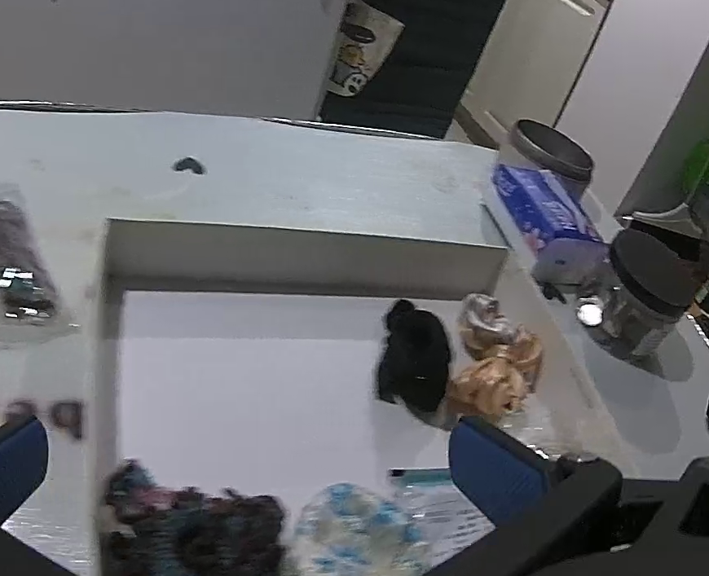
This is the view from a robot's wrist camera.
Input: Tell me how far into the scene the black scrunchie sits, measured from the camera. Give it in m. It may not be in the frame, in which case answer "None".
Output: 0.397
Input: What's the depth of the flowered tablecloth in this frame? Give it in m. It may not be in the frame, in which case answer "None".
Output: None
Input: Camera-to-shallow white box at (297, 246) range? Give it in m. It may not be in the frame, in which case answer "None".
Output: 0.425
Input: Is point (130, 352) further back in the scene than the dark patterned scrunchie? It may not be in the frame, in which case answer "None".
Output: Yes.
